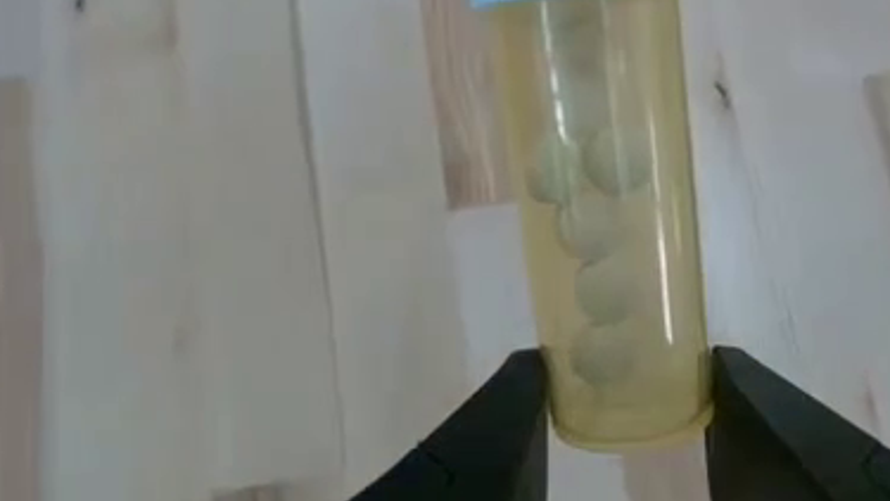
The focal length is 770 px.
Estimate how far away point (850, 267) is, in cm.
26.6
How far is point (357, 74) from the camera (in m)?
0.273
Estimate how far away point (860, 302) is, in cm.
26.3
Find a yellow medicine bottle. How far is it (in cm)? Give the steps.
Location: (604, 179)
Endpoints: (514, 192), (694, 181)
Size in pixels = √((694 − 514)² + (192 − 181)²) = 180 px
Actual size ≈ 2.4 cm
Distance = focal length × actual size / size in pixels = 770 × 2.4 / 180 = 10.3 cm
